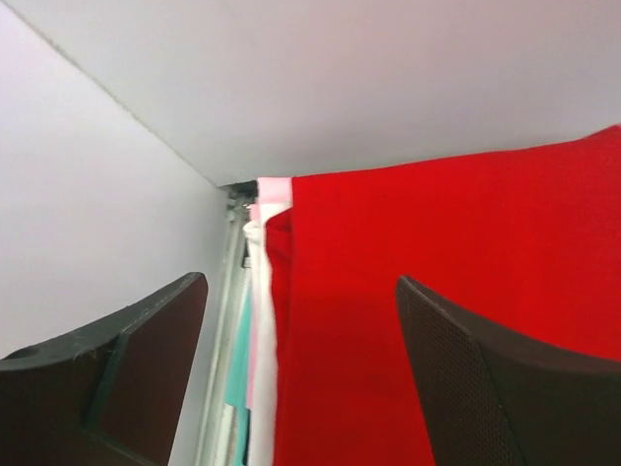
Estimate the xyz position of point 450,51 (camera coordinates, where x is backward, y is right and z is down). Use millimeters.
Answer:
(-196, 71, -92)

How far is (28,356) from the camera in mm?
69

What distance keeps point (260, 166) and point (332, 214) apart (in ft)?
0.371

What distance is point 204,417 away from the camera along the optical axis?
1.019 ft

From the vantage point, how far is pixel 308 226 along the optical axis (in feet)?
0.773

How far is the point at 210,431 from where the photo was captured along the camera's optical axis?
30.4cm

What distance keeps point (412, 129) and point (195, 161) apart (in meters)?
0.178

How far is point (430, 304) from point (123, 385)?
8.0cm

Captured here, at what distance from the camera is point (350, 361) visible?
206 mm

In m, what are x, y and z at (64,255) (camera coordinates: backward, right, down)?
(-0.213, -0.139, 0.013)

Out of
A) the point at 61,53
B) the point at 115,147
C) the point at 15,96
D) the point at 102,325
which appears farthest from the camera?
the point at 115,147

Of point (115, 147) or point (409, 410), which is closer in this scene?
point (409, 410)

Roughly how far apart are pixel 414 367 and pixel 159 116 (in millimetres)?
234

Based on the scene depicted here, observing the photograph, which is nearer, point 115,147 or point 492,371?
point 492,371

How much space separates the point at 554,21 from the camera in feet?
0.577

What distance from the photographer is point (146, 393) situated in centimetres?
9.4

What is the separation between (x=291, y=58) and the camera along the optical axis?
208 mm

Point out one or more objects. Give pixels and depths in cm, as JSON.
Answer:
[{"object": "red t-shirt", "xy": [458, 292], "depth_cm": 20.3}]
